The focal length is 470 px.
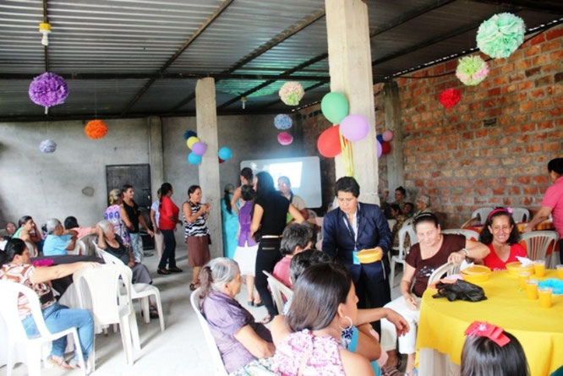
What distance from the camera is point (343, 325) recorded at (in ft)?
6.39

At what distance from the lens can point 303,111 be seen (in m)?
12.3

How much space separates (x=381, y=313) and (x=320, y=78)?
642 cm

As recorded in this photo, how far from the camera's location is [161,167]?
11523 mm

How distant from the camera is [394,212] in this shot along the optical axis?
304 inches

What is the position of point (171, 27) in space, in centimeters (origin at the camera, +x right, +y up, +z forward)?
(-127, 185, 543)

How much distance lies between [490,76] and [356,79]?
3.46 meters

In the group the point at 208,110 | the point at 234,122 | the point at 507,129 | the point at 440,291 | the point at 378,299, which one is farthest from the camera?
the point at 234,122

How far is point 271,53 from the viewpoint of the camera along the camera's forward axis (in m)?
6.87

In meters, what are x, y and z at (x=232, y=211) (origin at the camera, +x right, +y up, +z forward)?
(-0.78, -0.38, 7.60)

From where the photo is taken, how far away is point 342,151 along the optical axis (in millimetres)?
4191

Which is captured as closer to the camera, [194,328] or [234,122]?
[194,328]

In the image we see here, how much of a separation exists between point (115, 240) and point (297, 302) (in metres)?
4.07

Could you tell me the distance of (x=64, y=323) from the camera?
3689 mm

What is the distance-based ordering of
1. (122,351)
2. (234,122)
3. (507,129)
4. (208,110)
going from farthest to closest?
(234,122)
(208,110)
(507,129)
(122,351)

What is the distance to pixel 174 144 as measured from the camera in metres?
11.8

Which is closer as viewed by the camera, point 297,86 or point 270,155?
point 297,86

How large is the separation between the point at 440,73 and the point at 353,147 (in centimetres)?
425

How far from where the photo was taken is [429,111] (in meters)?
7.94

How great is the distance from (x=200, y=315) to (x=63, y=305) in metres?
2.22

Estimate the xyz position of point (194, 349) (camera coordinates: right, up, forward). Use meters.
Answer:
(-0.79, -1.46, 4.26)

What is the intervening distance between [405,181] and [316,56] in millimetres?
2931

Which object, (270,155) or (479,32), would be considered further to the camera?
(270,155)
